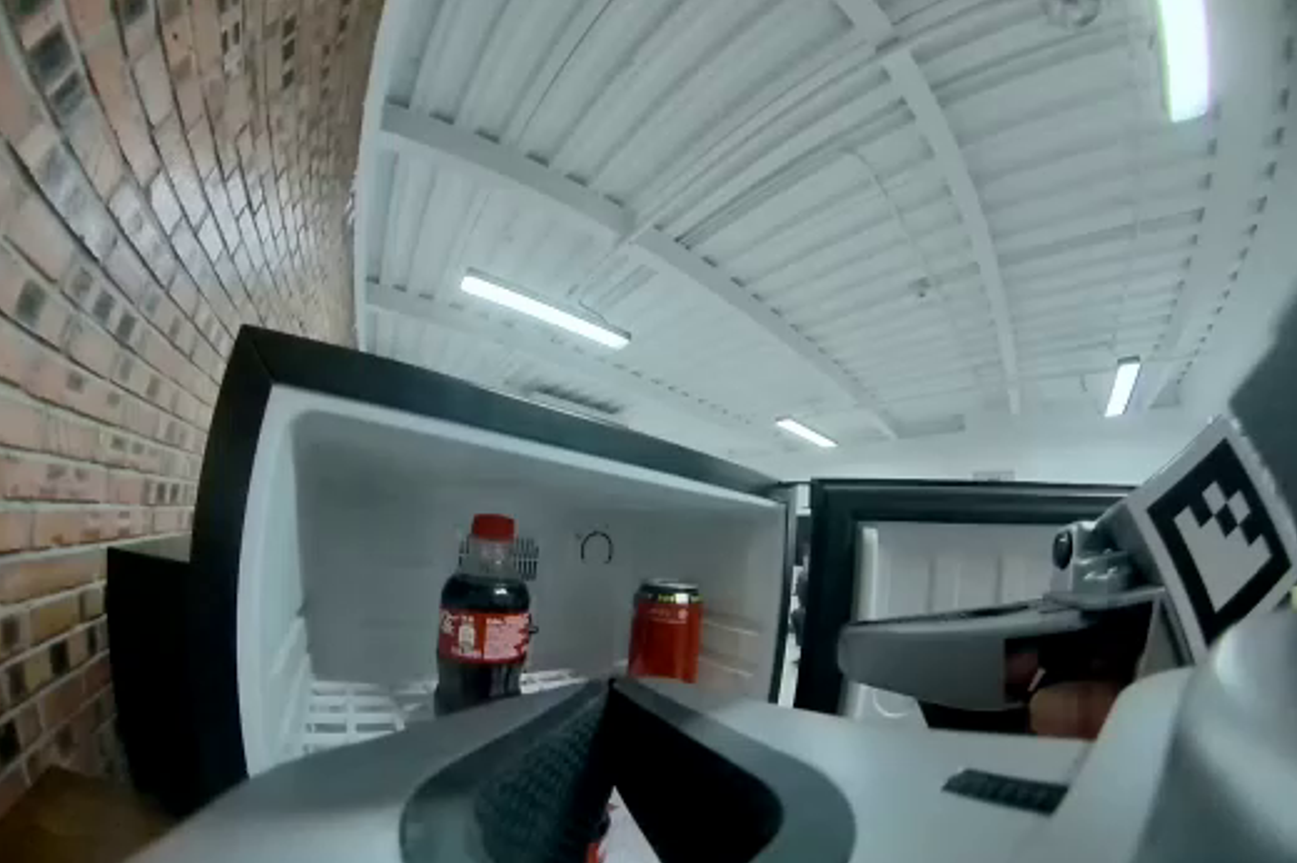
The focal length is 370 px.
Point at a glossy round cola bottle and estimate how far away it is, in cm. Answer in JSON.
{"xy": [487, 612], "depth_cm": 22.1}
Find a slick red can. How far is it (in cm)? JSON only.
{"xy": [667, 632], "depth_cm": 31.5}
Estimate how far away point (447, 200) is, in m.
1.66
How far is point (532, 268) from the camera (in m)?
2.21
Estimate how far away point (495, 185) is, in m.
1.44
